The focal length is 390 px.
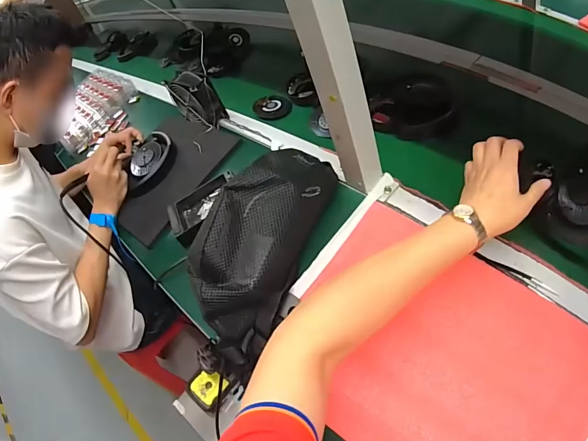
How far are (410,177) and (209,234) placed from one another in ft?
0.97

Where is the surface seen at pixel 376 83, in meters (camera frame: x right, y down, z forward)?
(0.143, -0.252, 0.666)

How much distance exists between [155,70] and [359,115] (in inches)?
36.14

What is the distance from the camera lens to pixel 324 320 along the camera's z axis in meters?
0.33

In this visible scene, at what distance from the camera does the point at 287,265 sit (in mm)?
492

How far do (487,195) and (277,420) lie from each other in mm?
312

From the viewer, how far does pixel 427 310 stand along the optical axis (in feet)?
1.40

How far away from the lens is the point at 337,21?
355 millimetres

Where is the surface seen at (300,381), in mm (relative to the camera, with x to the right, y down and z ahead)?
(4, 134, 306)

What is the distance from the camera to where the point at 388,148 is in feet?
1.96

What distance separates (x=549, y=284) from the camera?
1.297 feet

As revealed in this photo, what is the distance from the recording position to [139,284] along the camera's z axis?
787 mm

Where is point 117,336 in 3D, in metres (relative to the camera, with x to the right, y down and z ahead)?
(-0.398, 0.243, 0.778)

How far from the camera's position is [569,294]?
377 millimetres

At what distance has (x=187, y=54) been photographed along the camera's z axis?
1044 mm

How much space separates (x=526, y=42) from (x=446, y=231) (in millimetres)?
829
